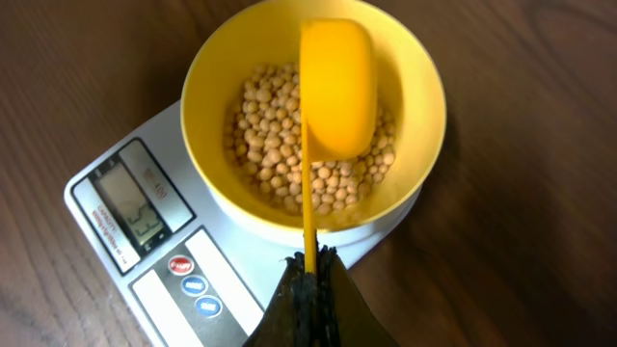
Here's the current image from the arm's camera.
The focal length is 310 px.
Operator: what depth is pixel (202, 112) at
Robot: 14.9 centimetres.
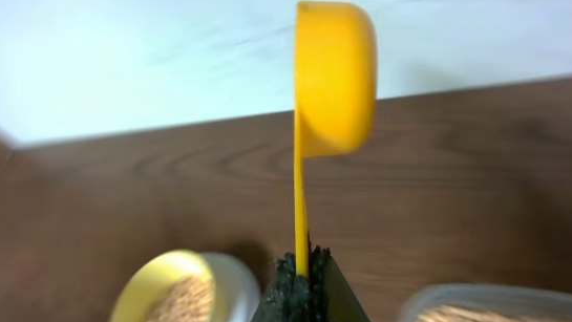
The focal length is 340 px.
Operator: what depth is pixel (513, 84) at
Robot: 42.8 centimetres.
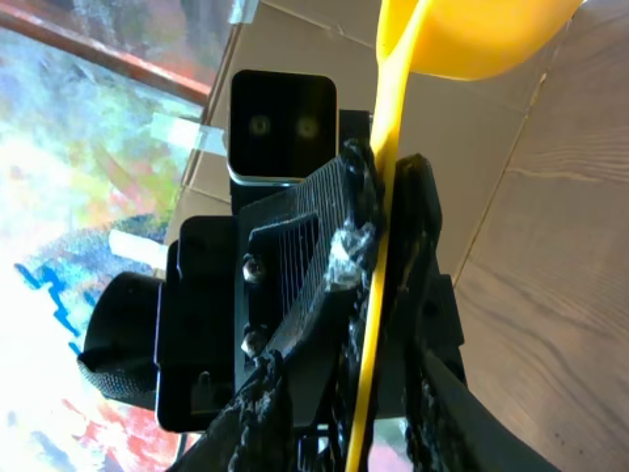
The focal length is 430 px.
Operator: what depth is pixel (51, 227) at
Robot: 88.1 centimetres.
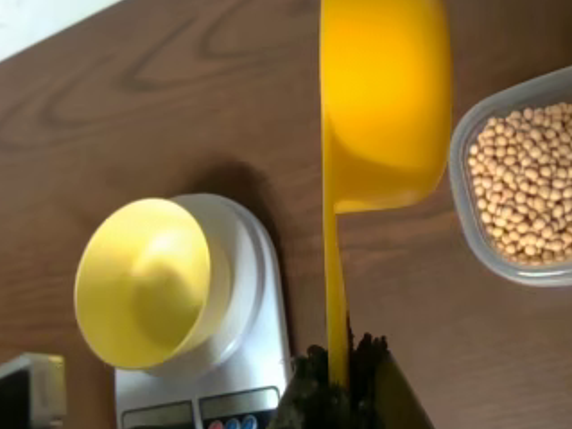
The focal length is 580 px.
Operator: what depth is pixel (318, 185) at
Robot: 46.6 centimetres.
